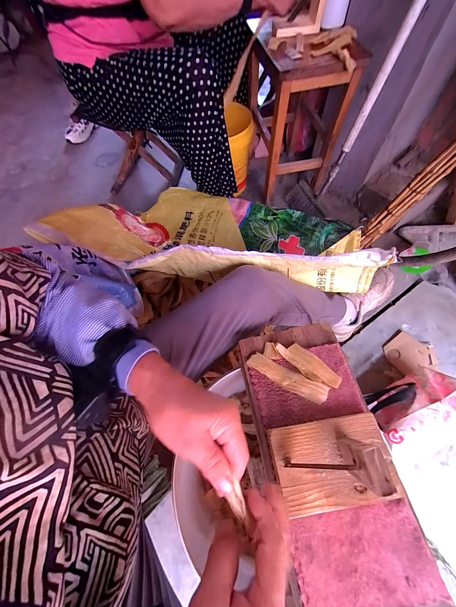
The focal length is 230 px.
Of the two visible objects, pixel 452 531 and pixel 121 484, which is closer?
pixel 121 484

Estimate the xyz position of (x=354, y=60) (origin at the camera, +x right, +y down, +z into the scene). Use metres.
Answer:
(0.303, -0.585, 0.556)

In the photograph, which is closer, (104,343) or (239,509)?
(239,509)

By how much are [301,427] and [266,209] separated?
599 mm

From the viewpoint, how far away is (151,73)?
1.760ft

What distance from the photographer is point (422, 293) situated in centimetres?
71.8

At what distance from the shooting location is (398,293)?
2.452 feet

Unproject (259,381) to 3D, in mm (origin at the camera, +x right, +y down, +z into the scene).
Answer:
(48, 117, 347)

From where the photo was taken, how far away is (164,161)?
1.051 m

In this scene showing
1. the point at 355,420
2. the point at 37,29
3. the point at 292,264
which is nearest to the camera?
the point at 355,420

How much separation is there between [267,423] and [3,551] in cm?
26.5

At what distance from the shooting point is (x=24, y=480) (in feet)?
0.565

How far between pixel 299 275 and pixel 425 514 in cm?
59.5

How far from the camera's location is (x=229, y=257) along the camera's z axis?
426 mm

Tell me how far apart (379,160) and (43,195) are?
4.372 ft

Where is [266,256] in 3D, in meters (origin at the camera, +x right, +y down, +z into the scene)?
(0.067, -0.082, 0.402)

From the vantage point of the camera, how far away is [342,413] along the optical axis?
0.322 metres

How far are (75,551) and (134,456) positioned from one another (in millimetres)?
100

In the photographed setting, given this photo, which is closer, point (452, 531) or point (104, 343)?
point (104, 343)

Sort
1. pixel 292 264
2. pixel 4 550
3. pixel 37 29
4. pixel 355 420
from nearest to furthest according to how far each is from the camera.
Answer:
pixel 4 550, pixel 355 420, pixel 292 264, pixel 37 29

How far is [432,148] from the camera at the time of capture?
32.64 inches

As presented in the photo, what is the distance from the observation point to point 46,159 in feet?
3.659

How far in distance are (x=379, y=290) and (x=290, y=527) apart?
22.01 inches
